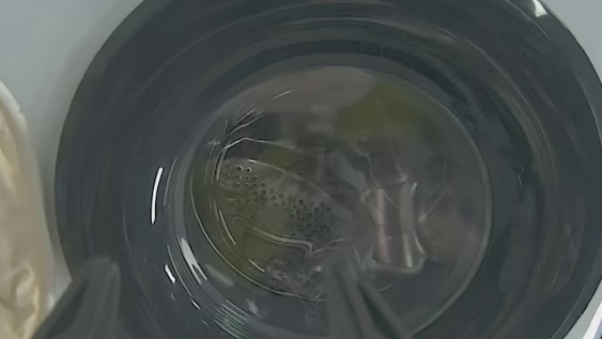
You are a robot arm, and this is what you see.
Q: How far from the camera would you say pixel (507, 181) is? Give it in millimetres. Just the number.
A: 483
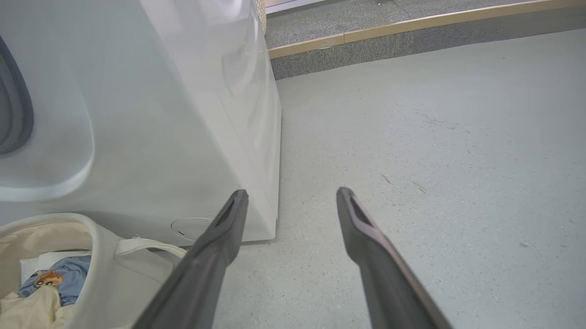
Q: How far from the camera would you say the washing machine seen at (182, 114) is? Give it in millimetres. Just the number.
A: 199
